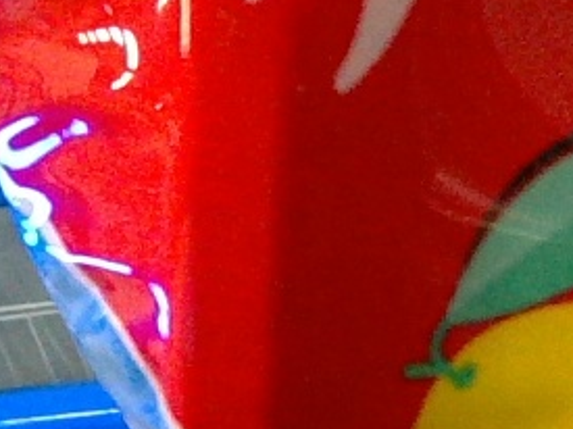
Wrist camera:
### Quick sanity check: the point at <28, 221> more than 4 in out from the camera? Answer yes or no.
no

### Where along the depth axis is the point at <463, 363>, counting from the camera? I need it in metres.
roughly 0.060 m

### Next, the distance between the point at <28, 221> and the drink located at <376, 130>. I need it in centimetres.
roughly 2.9 cm

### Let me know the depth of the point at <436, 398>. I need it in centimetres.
roughly 6.0 cm

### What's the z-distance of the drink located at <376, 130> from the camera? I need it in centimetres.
roughly 5.7 cm

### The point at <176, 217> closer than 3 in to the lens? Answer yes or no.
yes

